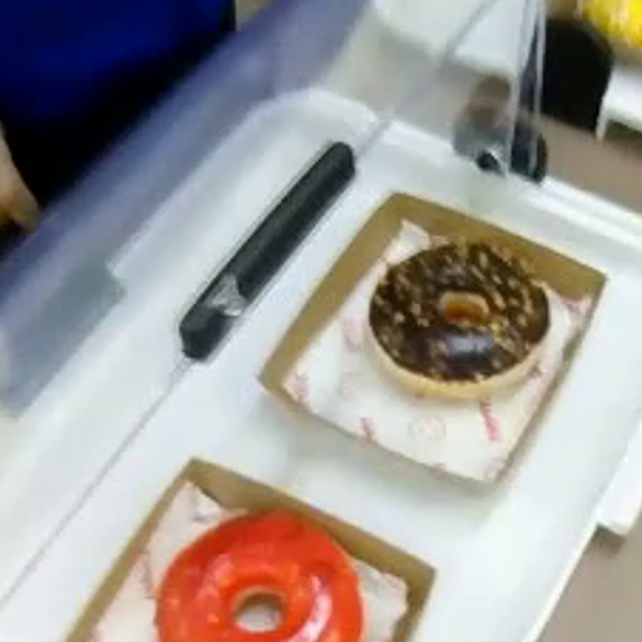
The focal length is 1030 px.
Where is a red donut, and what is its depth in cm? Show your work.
Position in the image: (282, 569)
Edges: (160, 633), (359, 600)
Size in the image = √((359 - 160)² + (633 - 600)²) = 202 px
Physical size ≈ 8.7 cm
Distance = focal length · physical size / size in the image = 1030 · 8.7 / 202 = 44.4 cm
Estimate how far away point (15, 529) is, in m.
0.285
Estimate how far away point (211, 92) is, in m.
0.404
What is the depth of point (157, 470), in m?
0.507
